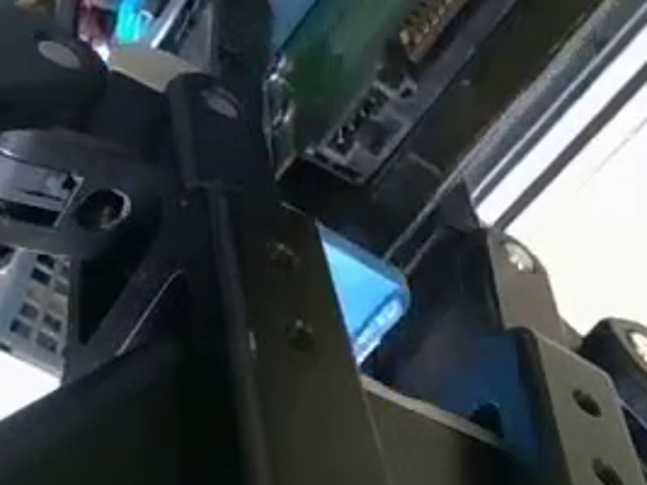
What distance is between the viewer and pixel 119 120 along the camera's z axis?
107mm

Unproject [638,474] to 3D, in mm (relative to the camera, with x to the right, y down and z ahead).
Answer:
(28, 21, 91)

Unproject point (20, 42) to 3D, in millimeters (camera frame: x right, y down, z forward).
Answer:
(-33, -21, 100)

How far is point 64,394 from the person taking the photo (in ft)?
0.25

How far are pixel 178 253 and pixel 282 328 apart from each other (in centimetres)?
1.7

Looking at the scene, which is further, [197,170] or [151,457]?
[197,170]

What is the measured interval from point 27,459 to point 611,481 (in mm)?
51

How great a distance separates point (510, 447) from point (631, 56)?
97 mm

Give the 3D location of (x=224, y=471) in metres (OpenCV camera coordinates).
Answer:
(-0.007, 0.016, 0.071)

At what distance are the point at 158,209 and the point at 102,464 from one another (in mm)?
41

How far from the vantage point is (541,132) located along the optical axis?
0.584 feet

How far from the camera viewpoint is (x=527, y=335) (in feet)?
0.34

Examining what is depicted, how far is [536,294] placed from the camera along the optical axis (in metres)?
0.12

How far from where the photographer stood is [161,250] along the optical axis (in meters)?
0.10

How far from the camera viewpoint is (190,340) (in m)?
0.08

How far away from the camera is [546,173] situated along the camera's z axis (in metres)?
0.18

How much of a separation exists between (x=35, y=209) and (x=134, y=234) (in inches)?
0.45

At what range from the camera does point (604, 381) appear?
10.2 cm

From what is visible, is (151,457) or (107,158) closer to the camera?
(151,457)

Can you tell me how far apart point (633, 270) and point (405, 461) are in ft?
1.11
